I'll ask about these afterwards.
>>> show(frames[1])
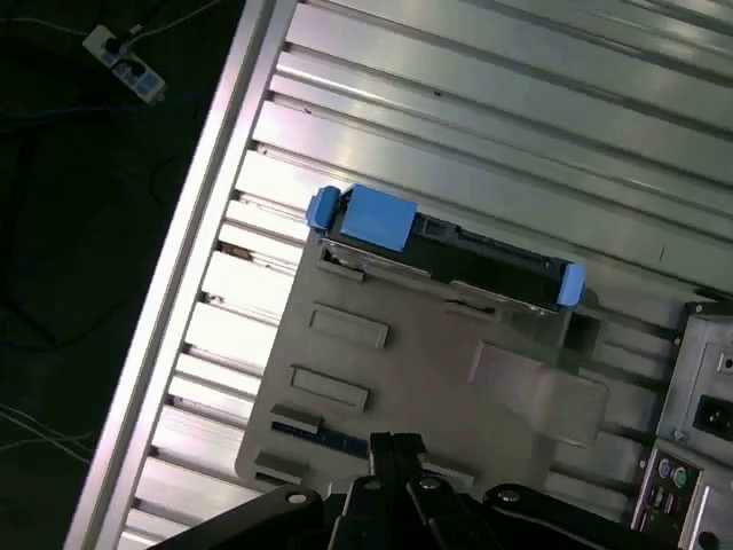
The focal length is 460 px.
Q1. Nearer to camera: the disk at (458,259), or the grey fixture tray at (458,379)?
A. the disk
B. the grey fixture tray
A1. A

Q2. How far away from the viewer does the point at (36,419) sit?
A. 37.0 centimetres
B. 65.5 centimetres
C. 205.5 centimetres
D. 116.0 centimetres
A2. D

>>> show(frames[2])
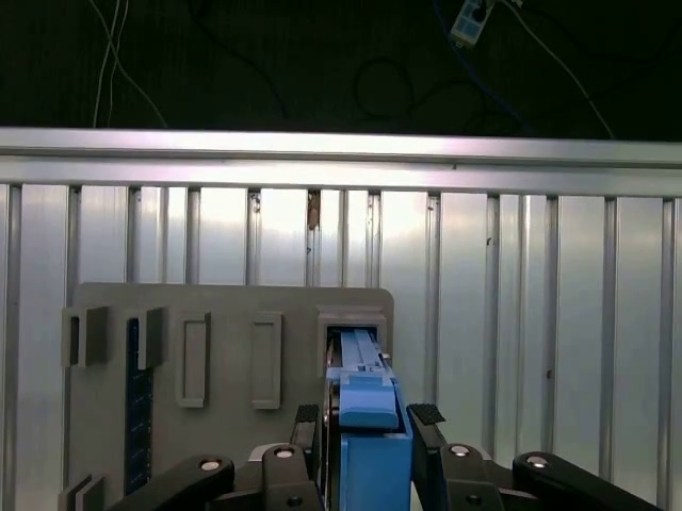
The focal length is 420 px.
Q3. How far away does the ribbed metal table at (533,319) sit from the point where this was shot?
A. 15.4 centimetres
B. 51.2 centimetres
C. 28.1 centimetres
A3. C

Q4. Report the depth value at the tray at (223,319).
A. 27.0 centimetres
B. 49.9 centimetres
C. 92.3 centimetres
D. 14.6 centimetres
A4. A

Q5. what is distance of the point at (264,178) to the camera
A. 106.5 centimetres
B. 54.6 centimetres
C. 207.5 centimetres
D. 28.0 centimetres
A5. D

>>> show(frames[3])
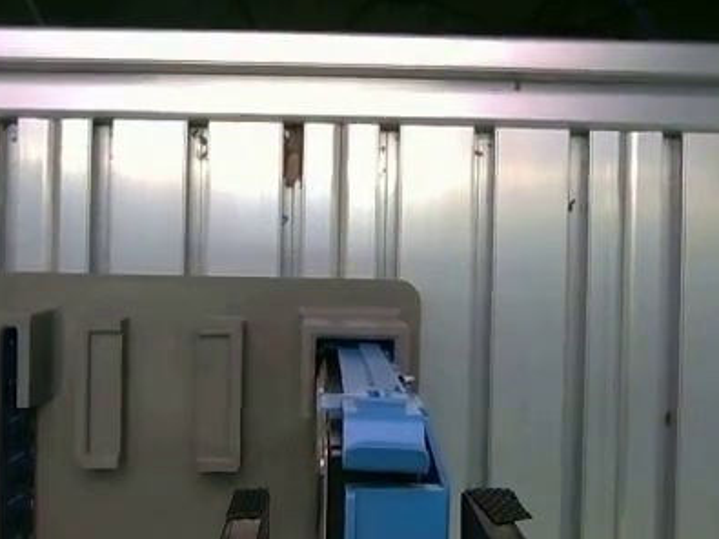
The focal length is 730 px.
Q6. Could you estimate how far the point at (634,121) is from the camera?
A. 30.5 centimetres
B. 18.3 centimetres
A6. A

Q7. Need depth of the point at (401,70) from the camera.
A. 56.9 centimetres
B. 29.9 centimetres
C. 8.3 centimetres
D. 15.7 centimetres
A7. B

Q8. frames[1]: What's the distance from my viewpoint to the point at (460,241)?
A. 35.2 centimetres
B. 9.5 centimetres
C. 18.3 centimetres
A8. C

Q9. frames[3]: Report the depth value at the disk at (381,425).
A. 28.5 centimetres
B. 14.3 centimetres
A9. B

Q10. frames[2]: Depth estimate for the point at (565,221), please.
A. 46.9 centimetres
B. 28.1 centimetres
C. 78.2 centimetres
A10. B

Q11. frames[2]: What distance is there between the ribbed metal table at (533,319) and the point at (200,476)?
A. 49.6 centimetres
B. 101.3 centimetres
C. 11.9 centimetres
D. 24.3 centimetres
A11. D

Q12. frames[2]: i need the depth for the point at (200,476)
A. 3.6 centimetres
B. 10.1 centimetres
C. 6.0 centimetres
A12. B

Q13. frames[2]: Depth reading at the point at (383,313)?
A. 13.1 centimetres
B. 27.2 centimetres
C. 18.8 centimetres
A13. B

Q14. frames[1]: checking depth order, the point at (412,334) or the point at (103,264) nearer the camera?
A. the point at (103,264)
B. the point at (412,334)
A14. B

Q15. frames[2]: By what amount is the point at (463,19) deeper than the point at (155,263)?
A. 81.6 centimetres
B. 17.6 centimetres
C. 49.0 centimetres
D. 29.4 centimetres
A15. A

